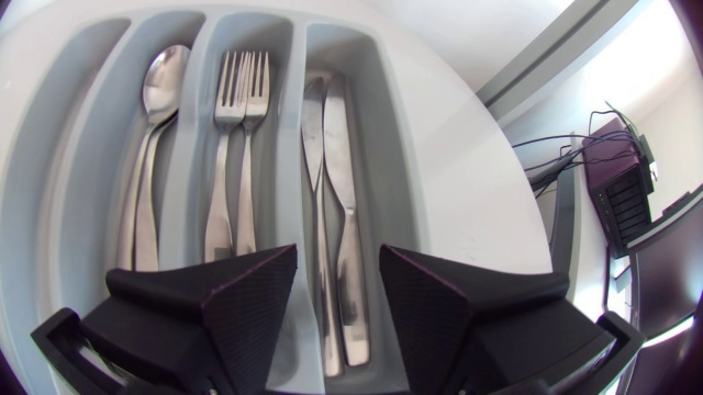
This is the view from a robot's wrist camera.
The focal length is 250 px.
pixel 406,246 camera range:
12.8cm
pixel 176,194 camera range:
11.4cm
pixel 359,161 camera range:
17.9cm
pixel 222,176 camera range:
14.0cm
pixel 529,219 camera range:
25.4cm
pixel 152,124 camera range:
13.4cm
